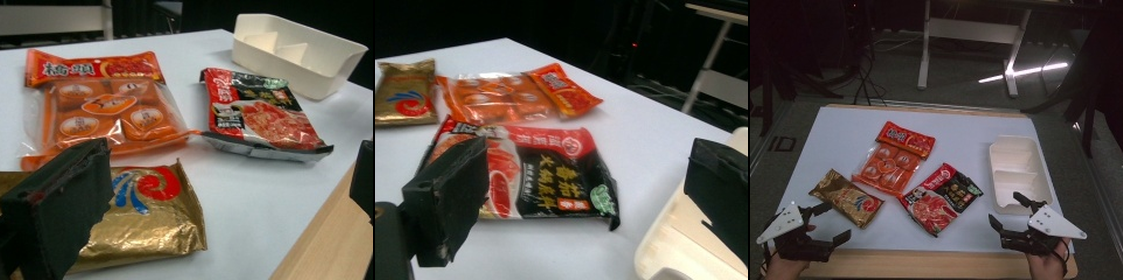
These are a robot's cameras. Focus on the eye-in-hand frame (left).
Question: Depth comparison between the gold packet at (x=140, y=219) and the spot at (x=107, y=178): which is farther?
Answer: the gold packet at (x=140, y=219)

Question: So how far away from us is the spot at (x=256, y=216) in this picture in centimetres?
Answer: approximately 22.2cm

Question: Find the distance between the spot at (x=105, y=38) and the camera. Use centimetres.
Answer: approximately 178.5cm

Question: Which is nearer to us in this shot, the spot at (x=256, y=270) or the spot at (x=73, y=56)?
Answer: the spot at (x=256, y=270)

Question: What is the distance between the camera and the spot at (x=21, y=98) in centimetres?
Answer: approximately 32.2cm

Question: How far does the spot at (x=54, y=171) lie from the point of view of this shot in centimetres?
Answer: approximately 6.5cm

